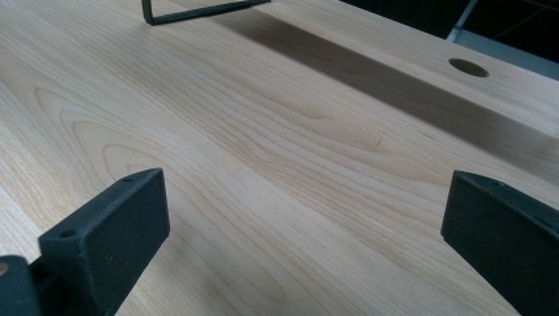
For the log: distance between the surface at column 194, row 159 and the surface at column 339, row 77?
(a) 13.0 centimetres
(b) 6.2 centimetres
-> (a)
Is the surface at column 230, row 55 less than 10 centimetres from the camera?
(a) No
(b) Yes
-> (a)
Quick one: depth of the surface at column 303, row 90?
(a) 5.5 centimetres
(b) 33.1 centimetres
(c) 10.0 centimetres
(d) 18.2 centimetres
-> (d)
